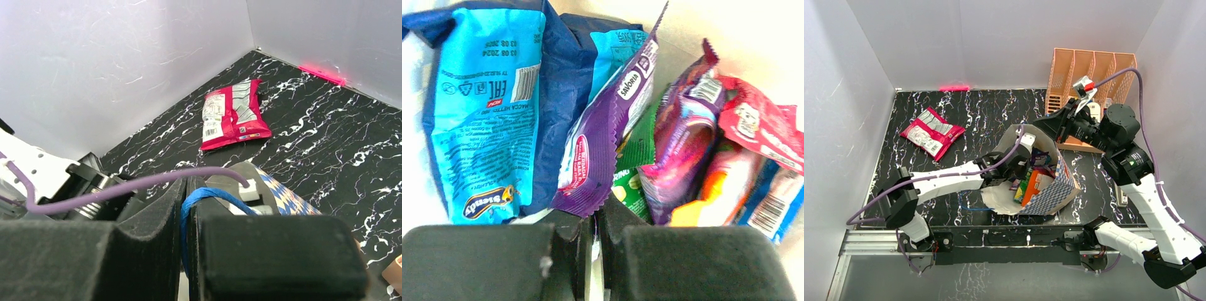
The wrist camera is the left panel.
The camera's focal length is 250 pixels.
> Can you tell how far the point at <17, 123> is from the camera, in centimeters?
68.3 cm
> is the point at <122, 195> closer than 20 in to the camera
yes
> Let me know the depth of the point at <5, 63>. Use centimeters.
59.9 cm
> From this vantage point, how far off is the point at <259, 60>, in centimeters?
89.2 cm
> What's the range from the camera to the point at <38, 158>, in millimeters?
280 mm
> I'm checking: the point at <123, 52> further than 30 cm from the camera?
yes
